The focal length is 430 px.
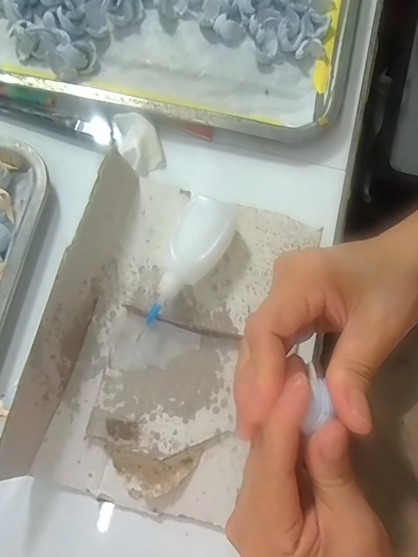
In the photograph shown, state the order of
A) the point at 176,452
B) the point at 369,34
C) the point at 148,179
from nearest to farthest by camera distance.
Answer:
the point at 176,452 → the point at 148,179 → the point at 369,34

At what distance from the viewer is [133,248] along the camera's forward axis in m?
0.343

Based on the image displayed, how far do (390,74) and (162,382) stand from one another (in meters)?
0.616

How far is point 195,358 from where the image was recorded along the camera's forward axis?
0.319 meters

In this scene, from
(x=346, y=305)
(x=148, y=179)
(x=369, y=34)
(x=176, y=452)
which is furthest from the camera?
(x=369, y=34)

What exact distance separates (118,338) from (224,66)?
0.252 metres

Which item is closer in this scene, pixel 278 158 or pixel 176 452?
pixel 176 452

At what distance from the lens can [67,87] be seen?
36.1 centimetres

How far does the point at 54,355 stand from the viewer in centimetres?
29.4

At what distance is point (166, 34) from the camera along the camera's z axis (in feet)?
1.287

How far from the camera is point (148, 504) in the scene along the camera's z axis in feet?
0.968

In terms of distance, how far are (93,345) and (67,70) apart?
9.27 inches

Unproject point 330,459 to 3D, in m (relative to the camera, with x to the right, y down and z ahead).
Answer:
(0.055, 0.082, 0.196)

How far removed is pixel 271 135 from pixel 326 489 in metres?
0.265

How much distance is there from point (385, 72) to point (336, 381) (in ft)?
2.088

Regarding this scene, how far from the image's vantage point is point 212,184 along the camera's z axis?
0.381 metres

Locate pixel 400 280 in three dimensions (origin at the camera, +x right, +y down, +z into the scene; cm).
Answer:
(9.6, 0.1, 21.8)

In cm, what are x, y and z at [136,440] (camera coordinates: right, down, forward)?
(-5.1, 11.3, 30.4)

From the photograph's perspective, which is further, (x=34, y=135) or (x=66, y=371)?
(x=34, y=135)

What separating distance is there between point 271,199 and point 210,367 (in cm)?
15.7

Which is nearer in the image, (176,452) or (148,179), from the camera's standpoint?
(176,452)

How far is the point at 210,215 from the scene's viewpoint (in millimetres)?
325

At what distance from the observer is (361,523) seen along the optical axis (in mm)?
192
